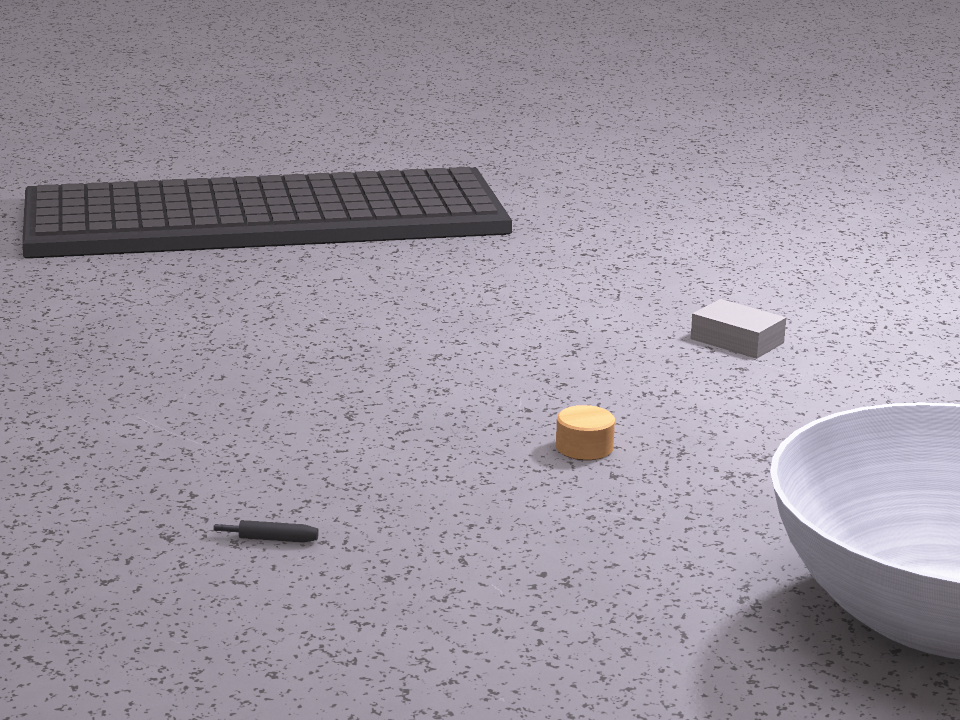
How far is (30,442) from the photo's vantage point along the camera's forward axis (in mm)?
1067

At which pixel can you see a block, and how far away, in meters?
[738,328], 1.202 meters

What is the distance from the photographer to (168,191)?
143.6 cm

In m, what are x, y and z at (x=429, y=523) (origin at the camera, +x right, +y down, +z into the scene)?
(-0.027, 0.086, 0.987)

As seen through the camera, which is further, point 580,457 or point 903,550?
point 580,457

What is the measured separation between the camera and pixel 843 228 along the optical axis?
143.9 cm

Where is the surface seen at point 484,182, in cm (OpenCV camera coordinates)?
(0.4, -14.0, 148.2)

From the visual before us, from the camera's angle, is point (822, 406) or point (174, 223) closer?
point (822, 406)

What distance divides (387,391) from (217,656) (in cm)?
30.8

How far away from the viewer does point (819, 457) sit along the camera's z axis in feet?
3.11

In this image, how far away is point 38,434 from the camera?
1077mm

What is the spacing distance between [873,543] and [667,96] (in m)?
0.90

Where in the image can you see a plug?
(271, 531)

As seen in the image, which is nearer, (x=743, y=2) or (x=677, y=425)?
(x=677, y=425)

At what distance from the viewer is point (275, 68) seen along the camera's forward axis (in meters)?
1.85

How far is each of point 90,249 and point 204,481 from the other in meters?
0.38

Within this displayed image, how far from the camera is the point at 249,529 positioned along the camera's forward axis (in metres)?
0.96

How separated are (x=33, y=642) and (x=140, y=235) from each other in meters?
0.53

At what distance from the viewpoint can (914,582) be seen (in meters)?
0.81
